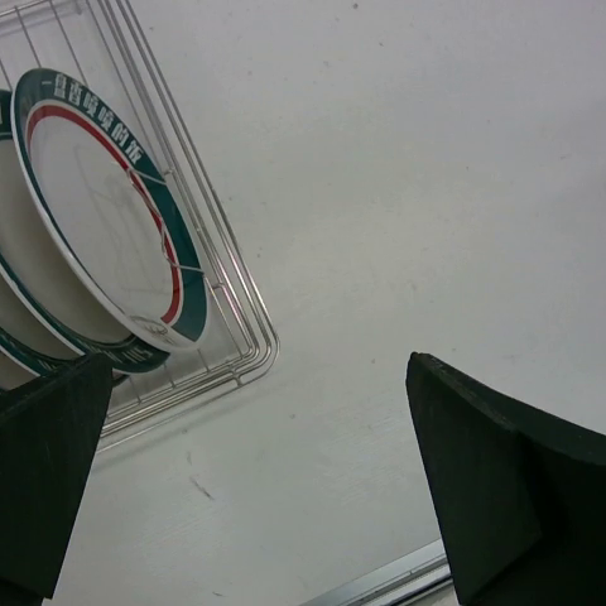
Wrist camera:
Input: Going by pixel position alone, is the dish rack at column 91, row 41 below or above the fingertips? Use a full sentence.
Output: The dish rack at column 91, row 41 appears above the fingertips in the picture.
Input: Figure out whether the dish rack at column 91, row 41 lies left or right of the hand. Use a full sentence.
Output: In this image, the dish rack at column 91, row 41 sits on the gripper's left.
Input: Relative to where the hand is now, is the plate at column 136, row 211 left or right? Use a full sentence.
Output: With respect to the fingers, the plate at column 136, row 211 is located on the left.
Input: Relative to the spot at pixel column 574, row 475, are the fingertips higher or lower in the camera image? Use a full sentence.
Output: The fingertips are higher in the camera image.
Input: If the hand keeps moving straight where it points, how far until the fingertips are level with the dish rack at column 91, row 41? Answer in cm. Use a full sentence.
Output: The forward distance from the fingertips along the gripper's pointing direction to the dish rack at column 91, row 41 is 39 centimetres.
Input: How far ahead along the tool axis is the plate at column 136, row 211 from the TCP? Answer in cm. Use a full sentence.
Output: The fingertips would draw level with the plate at column 136, row 211 after a forward move of 21 centimetres.
